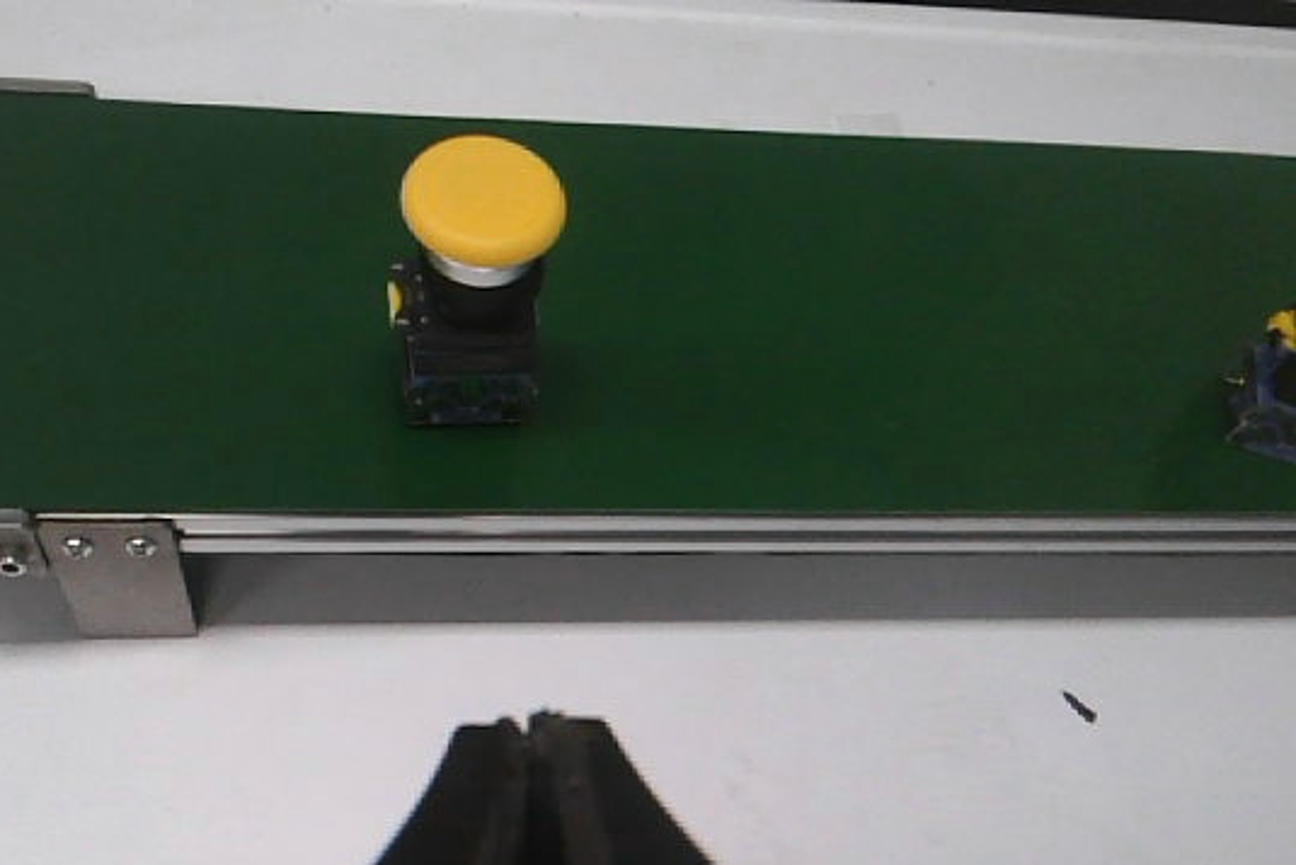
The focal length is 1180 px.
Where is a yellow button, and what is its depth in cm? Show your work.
Location: (480, 195)
Edge pixels: (403, 201), (565, 201)
Size in pixels = 565 - 403 = 162 px
Actual size ≈ 3.8 cm
Depth = focal length * actual size / size in pixels = 1180 * 3.8 / 162 = 27.7 cm
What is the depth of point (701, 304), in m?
0.36
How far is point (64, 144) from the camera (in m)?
0.36
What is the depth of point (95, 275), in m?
0.34
